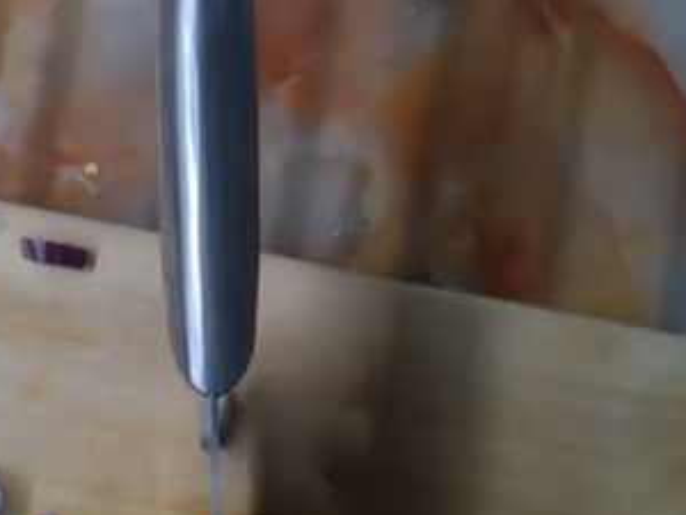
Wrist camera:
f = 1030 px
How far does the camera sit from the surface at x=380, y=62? around 325 millimetres
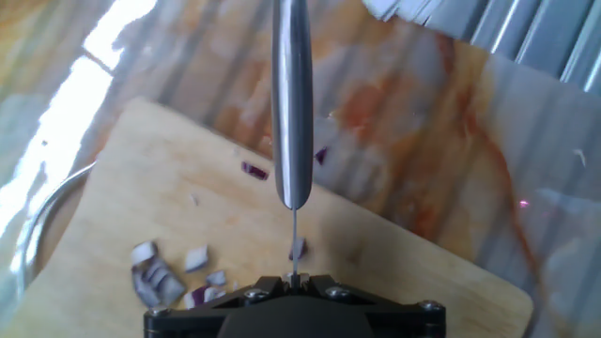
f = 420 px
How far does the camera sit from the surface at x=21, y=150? around 335 millimetres
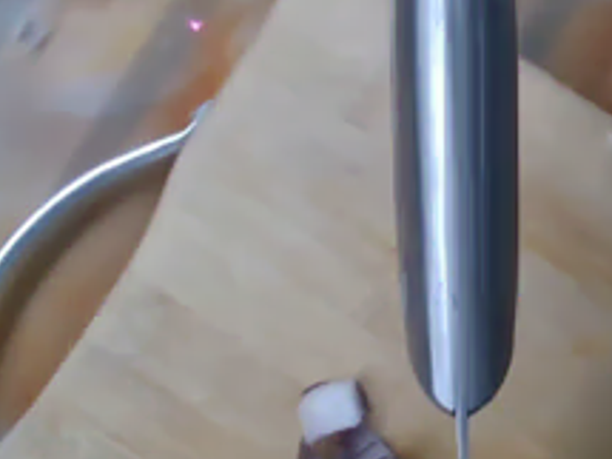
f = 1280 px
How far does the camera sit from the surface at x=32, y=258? around 342 millimetres
